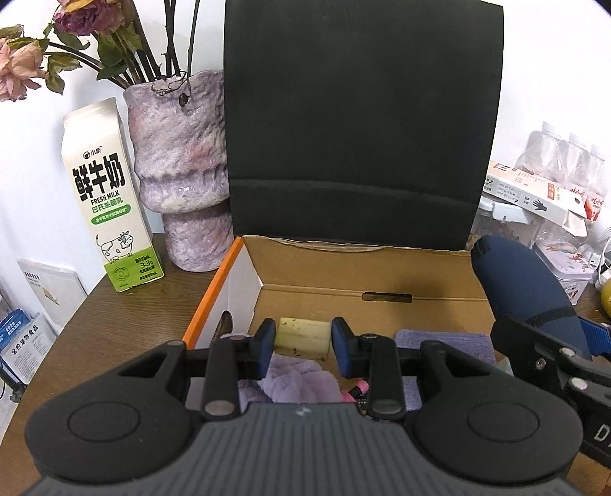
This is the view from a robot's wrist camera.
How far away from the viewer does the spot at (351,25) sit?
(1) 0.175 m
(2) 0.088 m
(1) 0.175 m
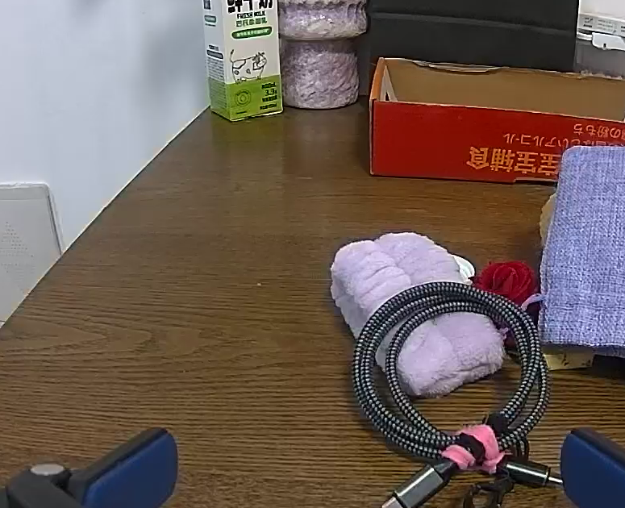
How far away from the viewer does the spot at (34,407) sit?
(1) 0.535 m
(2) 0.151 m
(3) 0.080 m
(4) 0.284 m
(4) 0.284 m
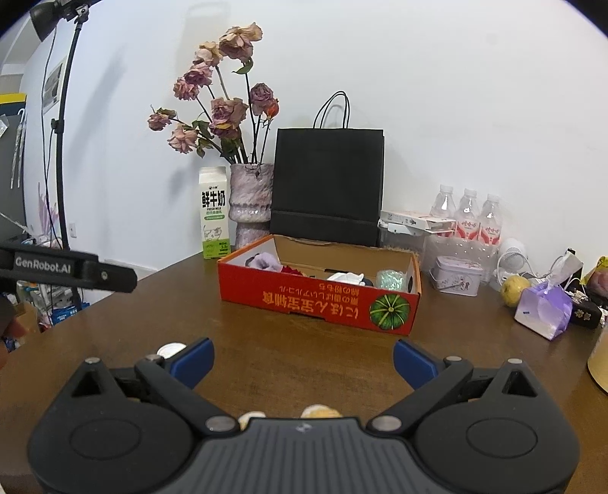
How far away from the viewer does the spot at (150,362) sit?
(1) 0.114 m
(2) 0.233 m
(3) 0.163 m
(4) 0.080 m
(4) 0.080 m
